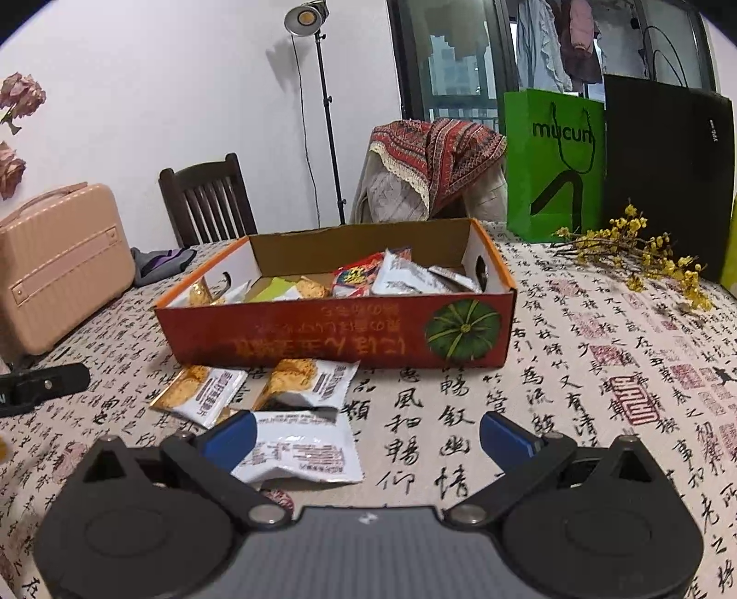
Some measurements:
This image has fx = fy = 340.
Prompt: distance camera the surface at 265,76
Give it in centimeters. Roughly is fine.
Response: 127 cm

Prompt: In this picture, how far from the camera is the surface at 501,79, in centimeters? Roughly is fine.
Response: 145 cm

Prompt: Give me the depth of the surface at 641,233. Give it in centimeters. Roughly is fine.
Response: 42 cm

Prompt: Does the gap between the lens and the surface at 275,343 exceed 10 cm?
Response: yes

